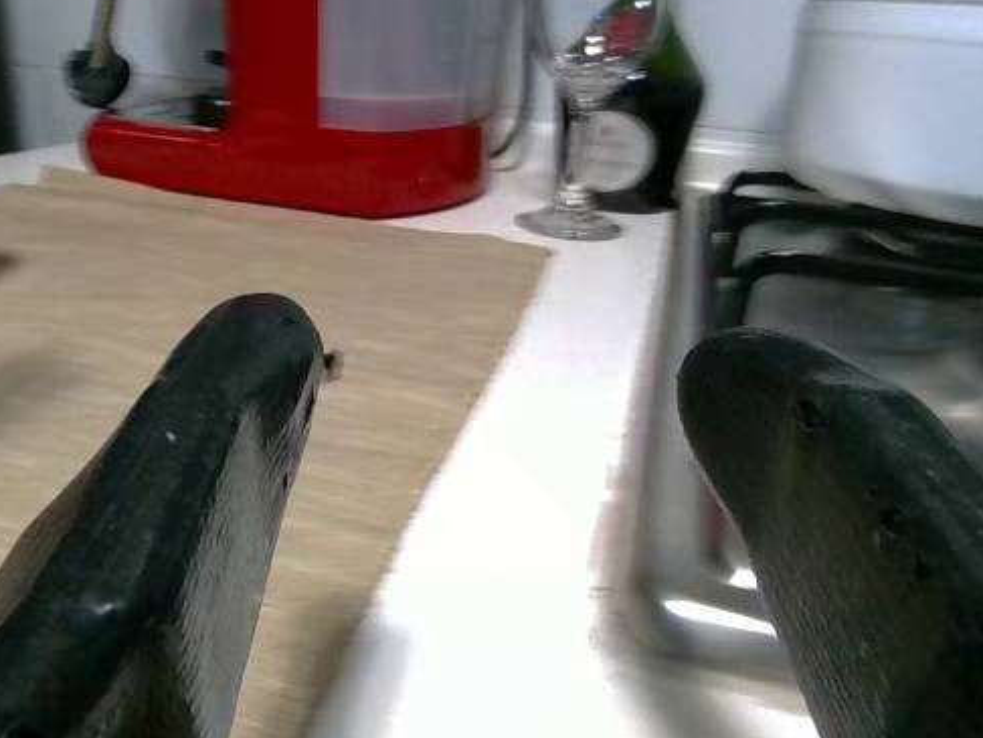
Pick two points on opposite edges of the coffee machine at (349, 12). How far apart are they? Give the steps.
Actual size ≈ 27.2 cm
Edge pixels: (98, 12), (504, 12)
Size in the image = 504 - 98 = 406 px
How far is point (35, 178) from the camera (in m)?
0.566
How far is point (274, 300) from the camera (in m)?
0.099
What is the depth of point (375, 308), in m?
0.350
